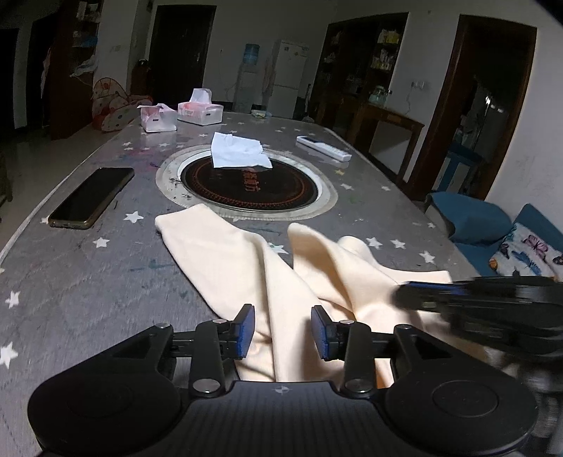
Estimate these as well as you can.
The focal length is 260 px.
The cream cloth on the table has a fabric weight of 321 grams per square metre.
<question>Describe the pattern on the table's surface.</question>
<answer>It is grey with scattered white stars.</answer>
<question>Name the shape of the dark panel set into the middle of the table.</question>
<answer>Round</answer>
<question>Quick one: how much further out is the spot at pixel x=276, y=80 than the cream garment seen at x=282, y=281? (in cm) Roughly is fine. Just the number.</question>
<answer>353</answer>
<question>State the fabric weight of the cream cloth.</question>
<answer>The cream cloth has a fabric weight of 321 grams per square metre.</answer>
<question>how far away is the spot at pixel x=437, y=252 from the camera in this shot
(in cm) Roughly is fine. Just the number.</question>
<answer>37</answer>
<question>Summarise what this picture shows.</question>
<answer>A black gripper is at the near edge of a table holding a crumpled cream cloth, a phone and tissue packs, in a room with doorways and furniture behind.</answer>
